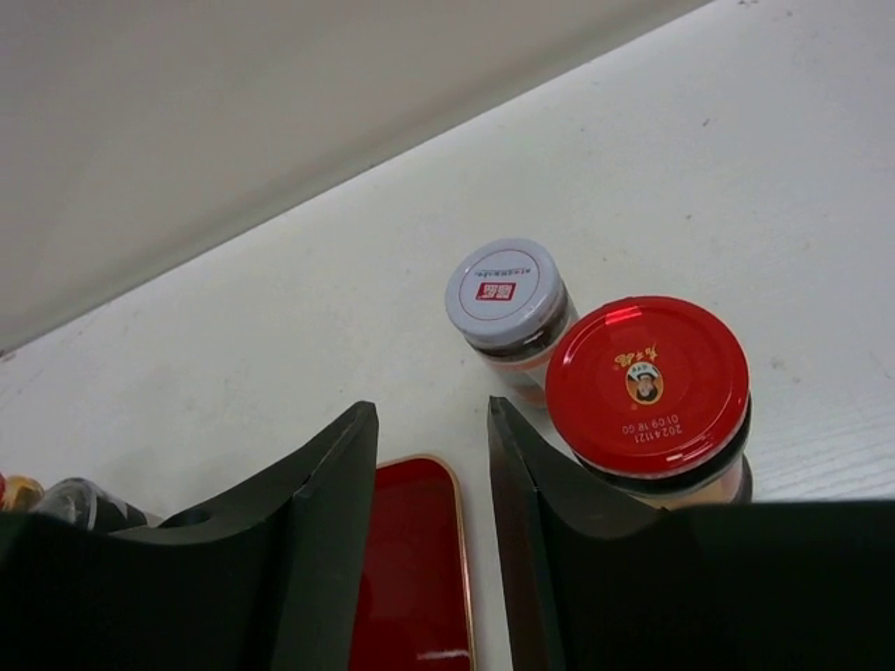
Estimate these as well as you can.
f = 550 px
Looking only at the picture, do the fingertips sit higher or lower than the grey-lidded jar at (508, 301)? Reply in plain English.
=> The fingertips are lower in the picture.
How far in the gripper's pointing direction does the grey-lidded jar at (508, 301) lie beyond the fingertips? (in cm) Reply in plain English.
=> Approximately 11.3 cm.
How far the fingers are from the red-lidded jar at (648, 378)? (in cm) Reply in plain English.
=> The gap is 7.9 cm.
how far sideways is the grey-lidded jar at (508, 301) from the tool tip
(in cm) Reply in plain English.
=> My estimate is 3.5 cm to the right.
